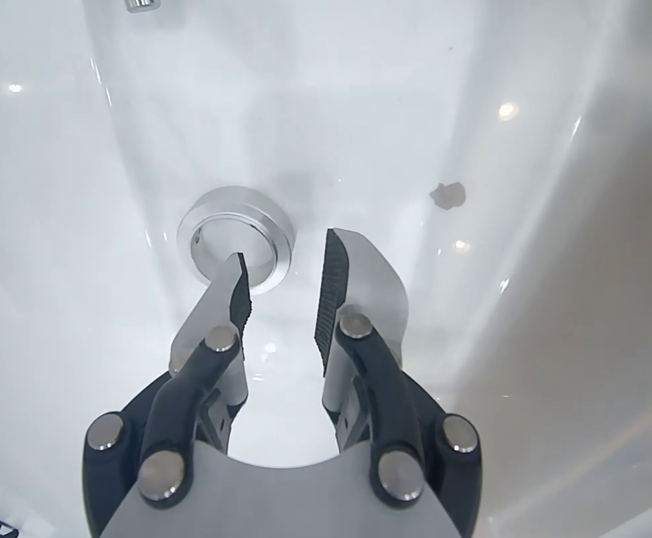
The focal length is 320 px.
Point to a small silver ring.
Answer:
(226, 202)

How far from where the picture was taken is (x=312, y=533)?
5.6 cm

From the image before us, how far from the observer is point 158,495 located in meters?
0.055

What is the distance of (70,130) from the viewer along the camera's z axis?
0.393 feet

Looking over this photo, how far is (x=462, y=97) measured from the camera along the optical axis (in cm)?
11.3

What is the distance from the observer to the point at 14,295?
182mm

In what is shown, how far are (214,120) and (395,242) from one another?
0.096m

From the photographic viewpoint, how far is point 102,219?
14.7cm

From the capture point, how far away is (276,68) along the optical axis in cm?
10.7

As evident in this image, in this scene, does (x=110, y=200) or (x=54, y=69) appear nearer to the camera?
(x=54, y=69)

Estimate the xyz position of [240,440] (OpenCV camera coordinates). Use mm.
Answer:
(-74, 149, 282)

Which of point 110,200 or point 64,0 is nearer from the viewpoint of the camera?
point 64,0

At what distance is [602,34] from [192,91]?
0.145 m

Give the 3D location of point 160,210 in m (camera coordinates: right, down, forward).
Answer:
(-0.079, -0.026, 0.145)

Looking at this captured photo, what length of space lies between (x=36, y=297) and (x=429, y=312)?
0.775ft

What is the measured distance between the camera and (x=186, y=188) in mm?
138

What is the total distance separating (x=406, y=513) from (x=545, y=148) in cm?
12.9

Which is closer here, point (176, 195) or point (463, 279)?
point (176, 195)
